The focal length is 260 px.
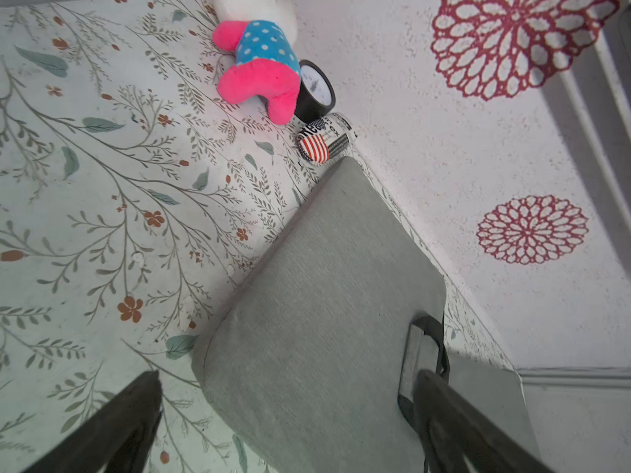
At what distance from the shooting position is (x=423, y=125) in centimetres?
51.6

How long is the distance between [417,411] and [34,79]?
0.325 m

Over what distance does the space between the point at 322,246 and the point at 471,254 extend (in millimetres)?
484

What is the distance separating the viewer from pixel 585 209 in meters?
0.514

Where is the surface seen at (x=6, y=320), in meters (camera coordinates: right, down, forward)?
(-0.190, 0.048, 0.148)

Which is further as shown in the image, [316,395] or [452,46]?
[452,46]

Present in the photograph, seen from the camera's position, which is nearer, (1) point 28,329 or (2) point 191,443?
(1) point 28,329

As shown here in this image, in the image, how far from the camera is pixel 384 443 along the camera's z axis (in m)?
0.290

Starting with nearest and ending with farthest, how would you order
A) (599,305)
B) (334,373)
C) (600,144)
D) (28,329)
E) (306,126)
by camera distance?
(28,329) < (334,373) < (306,126) < (600,144) < (599,305)

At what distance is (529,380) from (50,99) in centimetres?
113.0

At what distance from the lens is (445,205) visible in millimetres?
596

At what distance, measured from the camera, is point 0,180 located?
0.537 feet

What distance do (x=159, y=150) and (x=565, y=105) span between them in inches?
22.65

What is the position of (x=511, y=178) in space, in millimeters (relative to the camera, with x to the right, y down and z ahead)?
(364, -102, 521)

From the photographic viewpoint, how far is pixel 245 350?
212mm

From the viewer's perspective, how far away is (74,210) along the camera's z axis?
0.187 meters

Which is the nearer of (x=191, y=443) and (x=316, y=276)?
(x=191, y=443)

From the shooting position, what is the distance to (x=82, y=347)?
170mm

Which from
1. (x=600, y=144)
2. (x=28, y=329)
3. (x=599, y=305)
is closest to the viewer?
(x=28, y=329)

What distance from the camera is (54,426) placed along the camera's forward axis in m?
0.150

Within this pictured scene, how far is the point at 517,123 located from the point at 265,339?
1.710 feet

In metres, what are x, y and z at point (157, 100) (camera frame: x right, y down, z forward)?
(-0.163, -0.131, 0.260)

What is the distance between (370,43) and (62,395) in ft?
1.879
